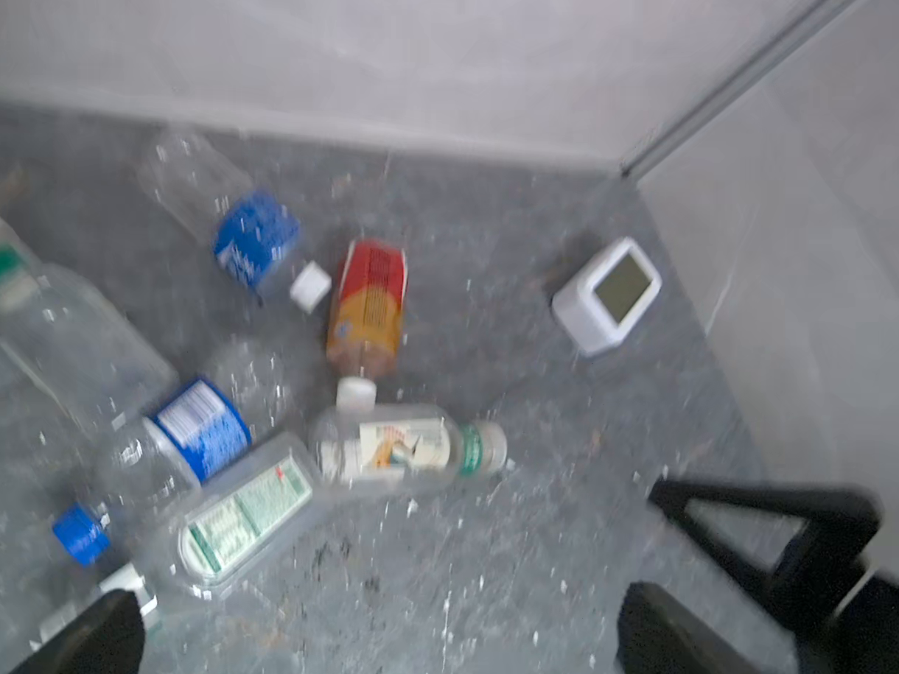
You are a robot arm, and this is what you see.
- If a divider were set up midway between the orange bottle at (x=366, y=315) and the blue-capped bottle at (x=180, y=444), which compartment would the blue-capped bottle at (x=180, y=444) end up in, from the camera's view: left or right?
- Left
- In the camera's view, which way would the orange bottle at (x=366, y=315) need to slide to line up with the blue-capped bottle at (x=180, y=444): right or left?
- Left
